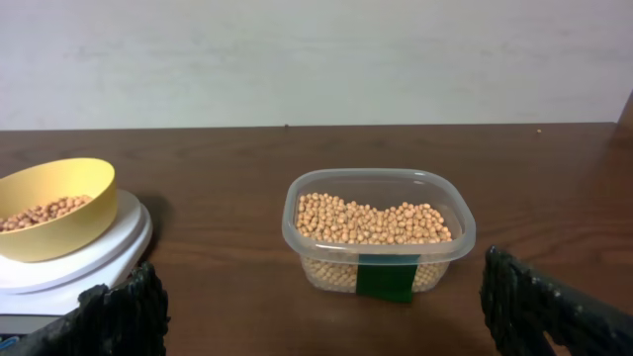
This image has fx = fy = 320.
- How far should the hand move laterally to line up with the white scale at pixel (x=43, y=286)?
- 0.232 m to the left
- How far should the hand move laterally to line up with the small round yellow bowl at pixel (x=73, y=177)?
- 0.258 m to the left
- Determine the axial distance between the fingertips and the small round yellow bowl.
- 0.235 m
- The white scale: how far in front of the fingers, along the direction the hand points?
- 0.134 m
